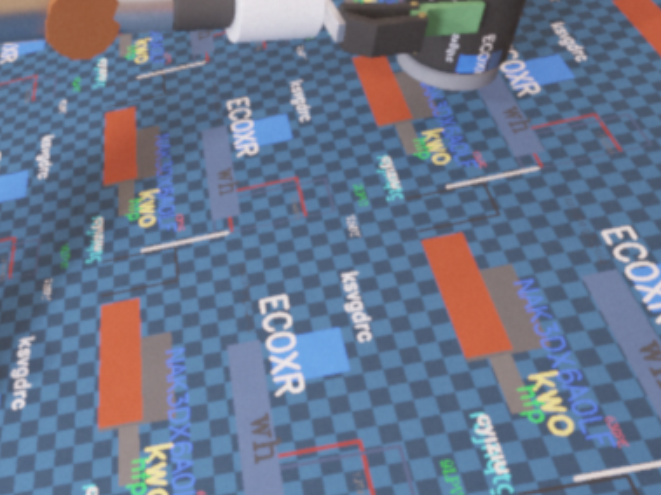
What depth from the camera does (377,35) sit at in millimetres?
545

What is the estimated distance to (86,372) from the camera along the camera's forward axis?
57.0cm

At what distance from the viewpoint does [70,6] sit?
50.4 centimetres

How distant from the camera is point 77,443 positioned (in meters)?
0.532

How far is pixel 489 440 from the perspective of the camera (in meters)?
0.511
